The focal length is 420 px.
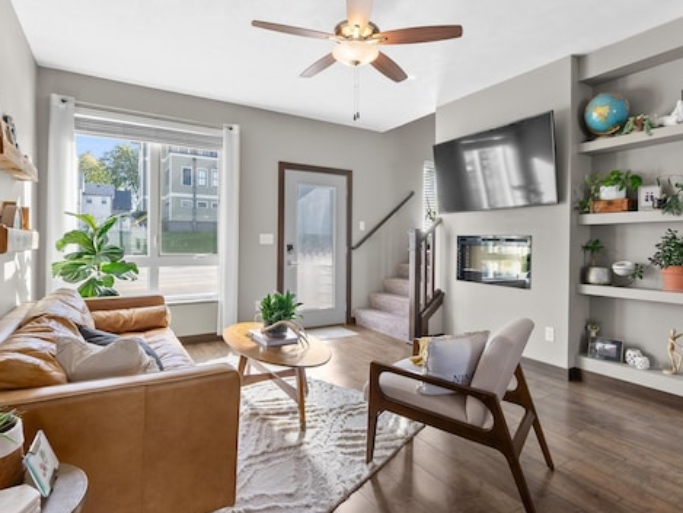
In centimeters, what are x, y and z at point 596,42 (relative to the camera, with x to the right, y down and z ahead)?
(201, -169, 319)

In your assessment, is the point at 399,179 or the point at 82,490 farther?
the point at 399,179

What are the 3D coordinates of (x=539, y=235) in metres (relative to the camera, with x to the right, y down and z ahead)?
(1.81, -0.19, 3.73)

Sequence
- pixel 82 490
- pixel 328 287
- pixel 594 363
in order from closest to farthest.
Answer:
1. pixel 82 490
2. pixel 594 363
3. pixel 328 287

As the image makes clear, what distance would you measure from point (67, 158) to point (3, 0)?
1547mm

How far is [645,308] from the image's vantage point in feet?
10.8

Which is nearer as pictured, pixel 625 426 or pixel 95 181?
pixel 625 426

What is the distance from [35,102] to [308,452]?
3888 mm

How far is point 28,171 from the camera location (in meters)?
2.55

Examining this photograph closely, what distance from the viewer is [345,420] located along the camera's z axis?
2757 mm

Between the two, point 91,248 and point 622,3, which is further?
point 91,248

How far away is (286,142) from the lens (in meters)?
5.21

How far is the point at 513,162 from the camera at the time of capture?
12.5 feet

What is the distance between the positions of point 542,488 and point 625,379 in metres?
1.75

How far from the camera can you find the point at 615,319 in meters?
3.49

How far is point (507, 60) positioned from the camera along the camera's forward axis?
11.6ft

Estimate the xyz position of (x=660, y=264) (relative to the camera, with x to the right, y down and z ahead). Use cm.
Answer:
(240, 6, 307)

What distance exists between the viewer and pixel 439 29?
231 centimetres

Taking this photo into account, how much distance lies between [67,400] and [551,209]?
366cm

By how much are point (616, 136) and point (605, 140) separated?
0.30ft

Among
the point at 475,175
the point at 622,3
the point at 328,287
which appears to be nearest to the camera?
the point at 622,3

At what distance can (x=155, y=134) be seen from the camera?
4416 millimetres

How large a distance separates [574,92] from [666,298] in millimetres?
1801
